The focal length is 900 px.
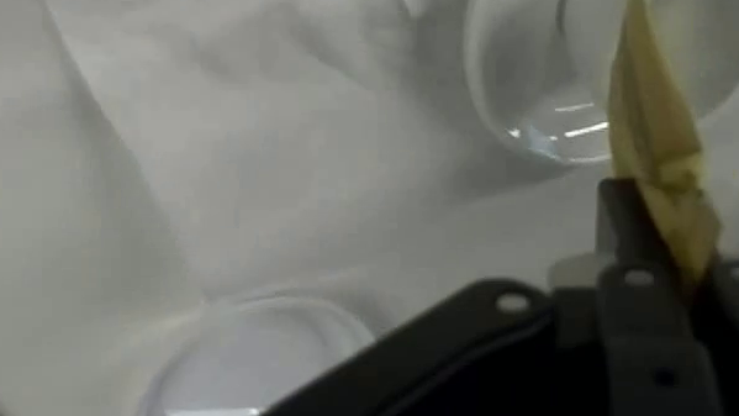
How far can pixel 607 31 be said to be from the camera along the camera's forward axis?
10.54 inches

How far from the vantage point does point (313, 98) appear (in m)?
0.294

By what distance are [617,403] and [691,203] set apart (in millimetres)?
64

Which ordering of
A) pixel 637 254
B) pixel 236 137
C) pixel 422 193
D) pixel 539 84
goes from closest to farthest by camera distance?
pixel 637 254 → pixel 236 137 → pixel 539 84 → pixel 422 193

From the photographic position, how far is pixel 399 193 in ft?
1.080

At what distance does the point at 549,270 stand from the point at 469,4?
140 millimetres

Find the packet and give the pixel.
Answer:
(652, 108)

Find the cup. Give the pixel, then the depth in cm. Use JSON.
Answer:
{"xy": [718, 31], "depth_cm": 28.9}

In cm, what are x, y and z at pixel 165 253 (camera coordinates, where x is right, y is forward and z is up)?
(-6.5, 30.9, -1.4)

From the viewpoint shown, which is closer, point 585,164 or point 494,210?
point 585,164

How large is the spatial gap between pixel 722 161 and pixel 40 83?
282 mm

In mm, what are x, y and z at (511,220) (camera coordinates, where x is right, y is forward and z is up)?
(57, 360, -5)

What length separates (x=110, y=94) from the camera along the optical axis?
26.7 cm

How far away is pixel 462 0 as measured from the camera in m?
0.292

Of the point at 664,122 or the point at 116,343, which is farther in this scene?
the point at 116,343

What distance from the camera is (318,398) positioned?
106 millimetres

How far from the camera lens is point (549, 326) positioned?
0.396ft

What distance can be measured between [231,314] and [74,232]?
6.4cm

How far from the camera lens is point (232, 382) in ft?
1.136
